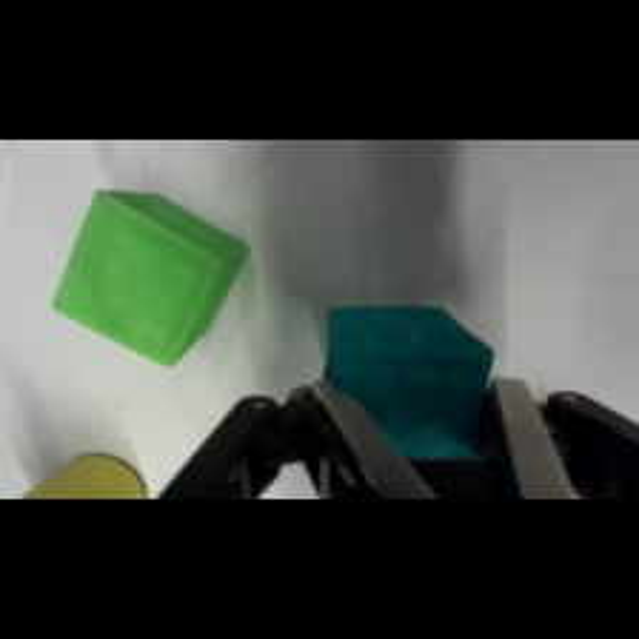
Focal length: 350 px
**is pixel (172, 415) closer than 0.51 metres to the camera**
Yep.

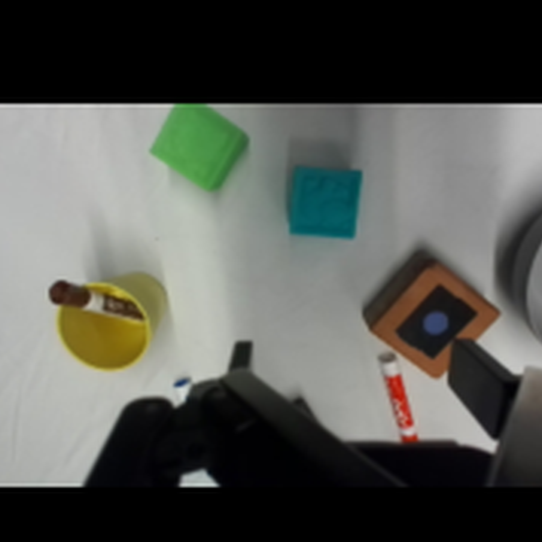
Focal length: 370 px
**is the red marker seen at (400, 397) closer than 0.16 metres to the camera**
Nope.

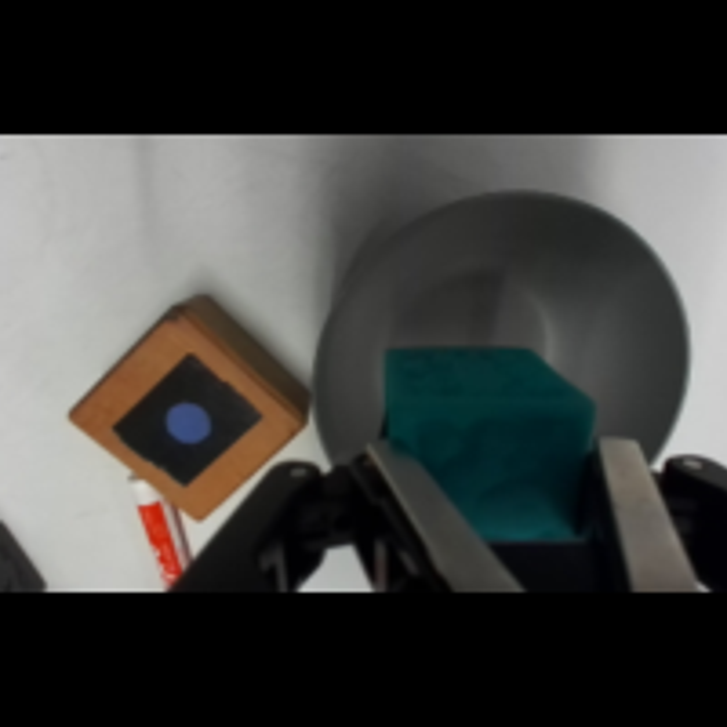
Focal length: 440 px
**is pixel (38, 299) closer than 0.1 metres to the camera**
Nope.

